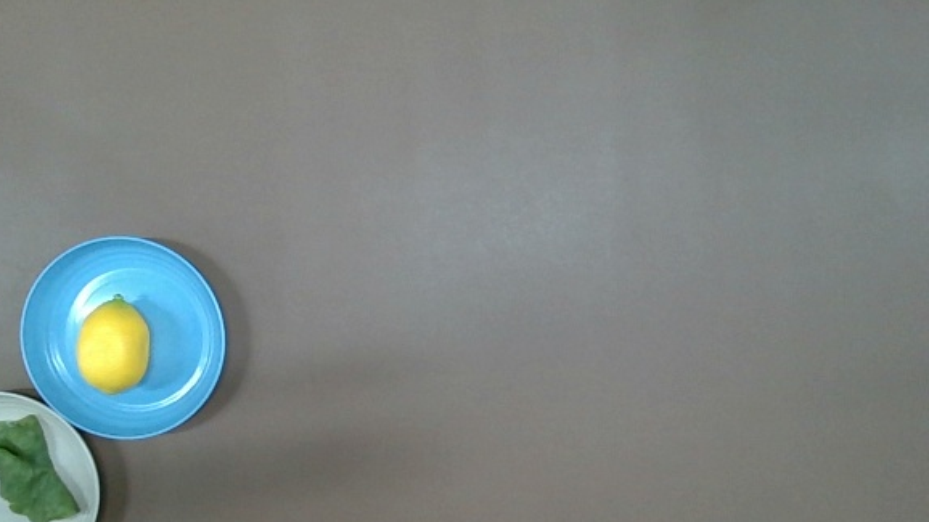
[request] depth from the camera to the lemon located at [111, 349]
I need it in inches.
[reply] 22.0 inches.
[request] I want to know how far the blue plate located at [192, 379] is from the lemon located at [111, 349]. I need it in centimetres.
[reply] 8.4 centimetres.
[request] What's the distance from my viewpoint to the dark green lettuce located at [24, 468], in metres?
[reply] 0.606 metres.
